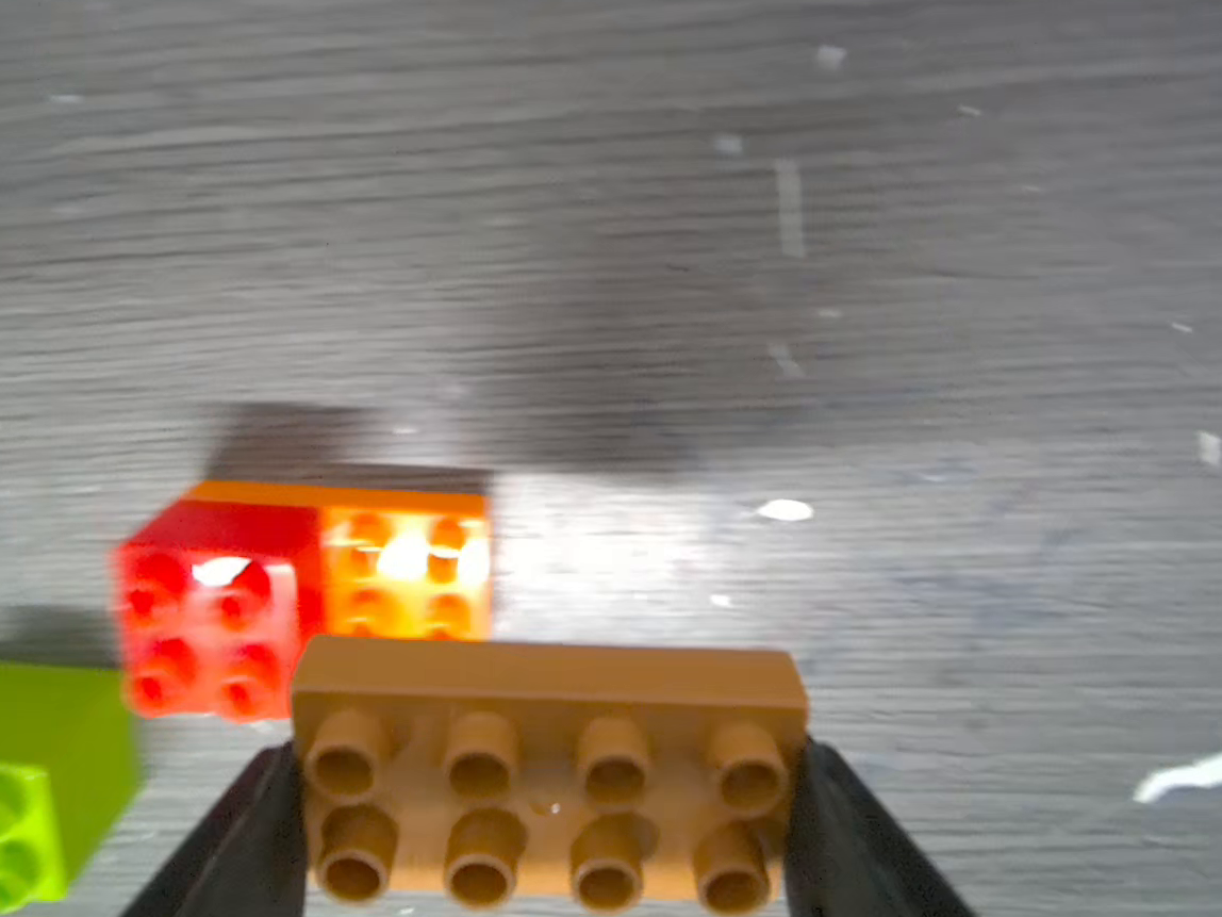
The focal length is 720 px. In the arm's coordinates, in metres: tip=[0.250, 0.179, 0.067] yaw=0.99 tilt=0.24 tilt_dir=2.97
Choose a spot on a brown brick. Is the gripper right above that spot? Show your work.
Brown brick: pixel (549, 693)
Spot straight below the gripper: (572, 781)
Error right in the picture ≈ -0.002 m
Error up in the picture ≈ 0.018 m
Picture right, in the arm's axes = (cos(yaw), sin(yaw)) = (cos(0.99), sin(0.99)) = (0.549, 0.836)
Picture up, in the arm's axes = (-sin(yaw), cos(yaw)) = (-0.836, 0.549)
Move = error right × picture right + error up × picture up = -0.002 × (0.549, 0.836) + 0.018 × (-0.836, 0.549) = (-0.016, 0.008) m
Target = tip + move = (0.250, 0.179) + (-0.016, 0.008) = (0.234, 0.187) m
Distance to move = √((-0.016)² + 0.008²) = 0.018 m
Lined up (within 0.02 m)? 0.018 < 0.02, so yes
